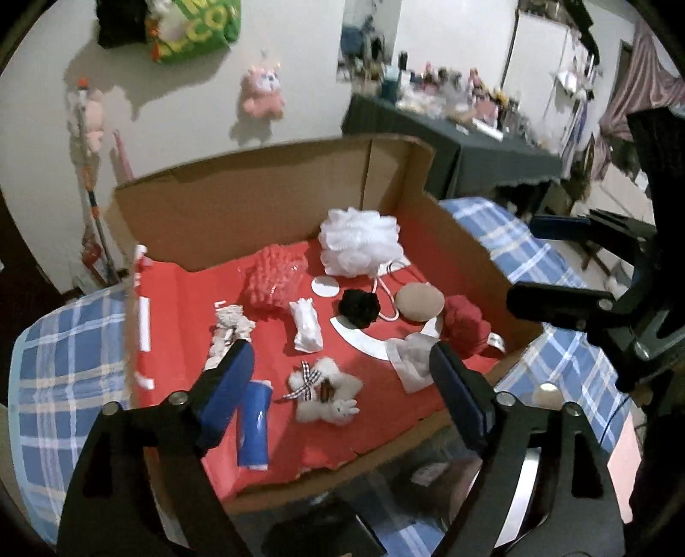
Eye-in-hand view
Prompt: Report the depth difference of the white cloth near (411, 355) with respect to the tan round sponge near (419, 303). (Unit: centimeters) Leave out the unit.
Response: -4.1

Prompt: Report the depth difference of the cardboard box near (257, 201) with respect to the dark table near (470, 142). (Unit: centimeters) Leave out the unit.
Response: -45.5

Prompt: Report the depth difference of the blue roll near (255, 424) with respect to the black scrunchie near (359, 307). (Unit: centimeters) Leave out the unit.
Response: -7.8

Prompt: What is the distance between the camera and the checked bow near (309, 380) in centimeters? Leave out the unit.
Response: 20.9

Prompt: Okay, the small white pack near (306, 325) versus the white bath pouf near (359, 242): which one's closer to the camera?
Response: small white pack

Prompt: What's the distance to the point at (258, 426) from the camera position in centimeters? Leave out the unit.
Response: 17.7

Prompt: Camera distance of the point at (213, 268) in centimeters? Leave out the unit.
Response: 29.9

